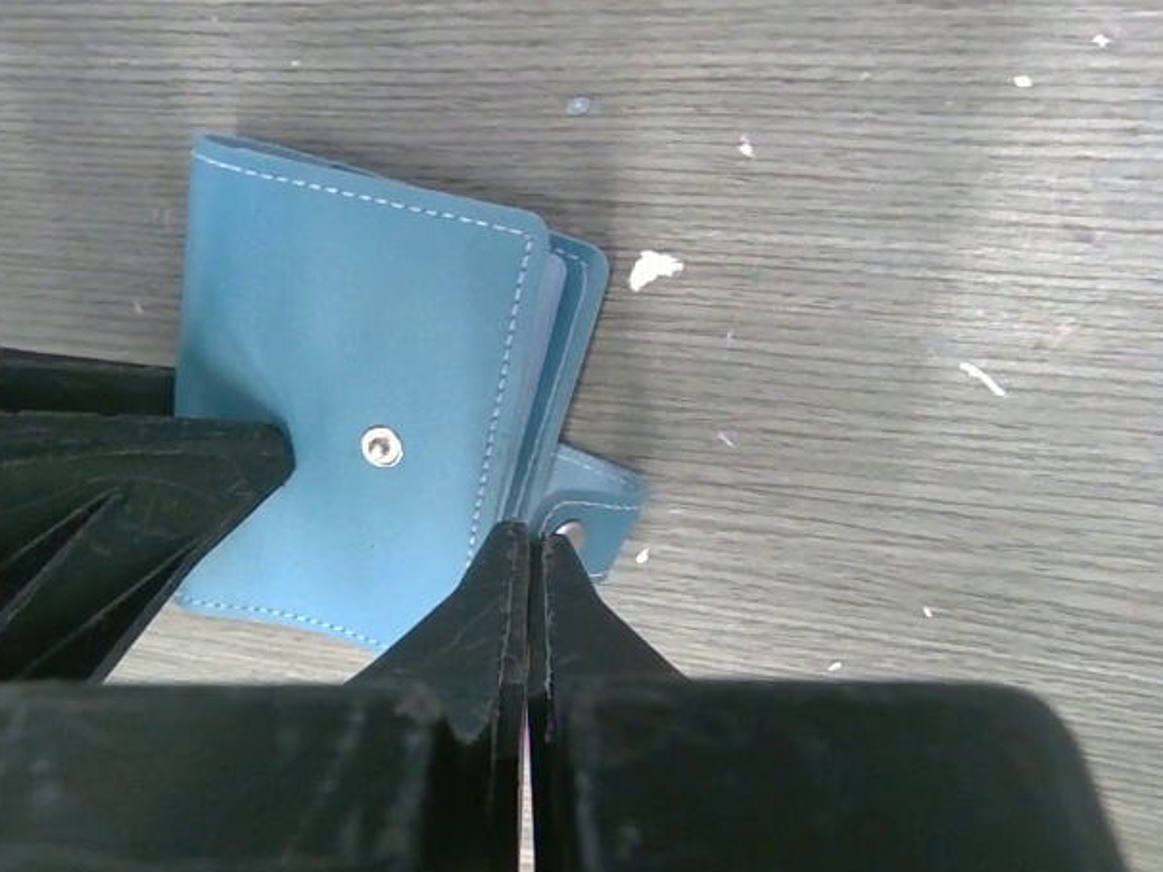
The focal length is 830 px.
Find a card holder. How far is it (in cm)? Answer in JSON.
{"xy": [392, 300], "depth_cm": 15.2}
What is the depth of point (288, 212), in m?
0.149
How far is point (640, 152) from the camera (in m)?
0.152
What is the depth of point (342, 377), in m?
0.161
